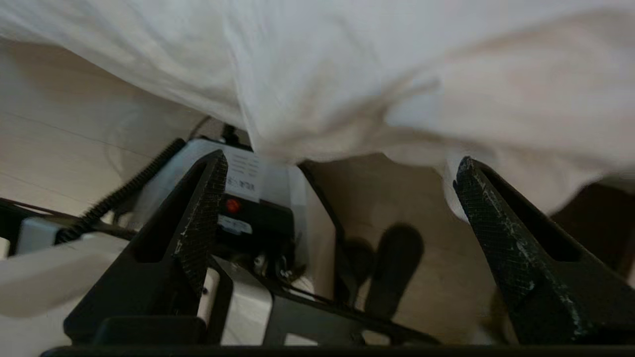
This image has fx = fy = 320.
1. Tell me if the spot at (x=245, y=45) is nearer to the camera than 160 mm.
No.
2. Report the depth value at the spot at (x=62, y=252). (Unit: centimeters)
35.2 cm, roughly.
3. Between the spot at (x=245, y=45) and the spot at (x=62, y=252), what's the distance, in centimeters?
I get 30.6 cm.
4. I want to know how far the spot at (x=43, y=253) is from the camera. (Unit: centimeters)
Depth: 34.0 cm.
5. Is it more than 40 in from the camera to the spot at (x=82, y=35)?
No.
